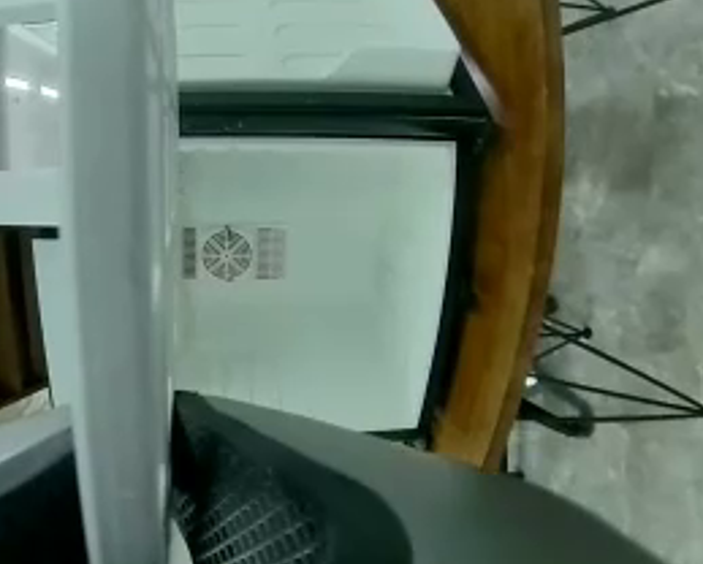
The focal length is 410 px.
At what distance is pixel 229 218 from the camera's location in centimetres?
63.6

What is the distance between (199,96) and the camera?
35.1 centimetres

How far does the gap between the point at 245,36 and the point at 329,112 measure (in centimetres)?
13.2

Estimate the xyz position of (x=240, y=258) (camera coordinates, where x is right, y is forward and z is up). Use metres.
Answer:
(-0.176, 0.664, 0.035)

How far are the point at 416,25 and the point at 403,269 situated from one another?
0.337 metres

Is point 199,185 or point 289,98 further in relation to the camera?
point 199,185

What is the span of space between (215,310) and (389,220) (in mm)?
322

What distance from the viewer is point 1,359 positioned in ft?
6.272

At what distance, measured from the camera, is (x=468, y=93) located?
1.461 feet

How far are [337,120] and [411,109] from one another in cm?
7.9

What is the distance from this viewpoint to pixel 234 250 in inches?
25.83

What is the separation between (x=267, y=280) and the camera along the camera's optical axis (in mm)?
692

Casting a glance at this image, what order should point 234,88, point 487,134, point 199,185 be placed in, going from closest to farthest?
1. point 234,88
2. point 487,134
3. point 199,185

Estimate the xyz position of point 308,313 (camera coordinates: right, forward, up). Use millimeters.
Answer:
(-72, 736, -54)

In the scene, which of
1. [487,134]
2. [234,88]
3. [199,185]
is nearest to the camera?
[234,88]

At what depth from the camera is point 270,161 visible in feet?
2.076

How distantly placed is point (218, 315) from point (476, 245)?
41.1 cm

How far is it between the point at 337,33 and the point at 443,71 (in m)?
0.119

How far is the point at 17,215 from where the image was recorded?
1298 mm

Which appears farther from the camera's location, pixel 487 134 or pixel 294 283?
pixel 294 283

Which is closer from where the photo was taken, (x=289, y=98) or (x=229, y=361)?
(x=289, y=98)

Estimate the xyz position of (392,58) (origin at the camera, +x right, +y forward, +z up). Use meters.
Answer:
(0.053, 0.388, 0.213)

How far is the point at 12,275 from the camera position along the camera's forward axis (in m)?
1.795
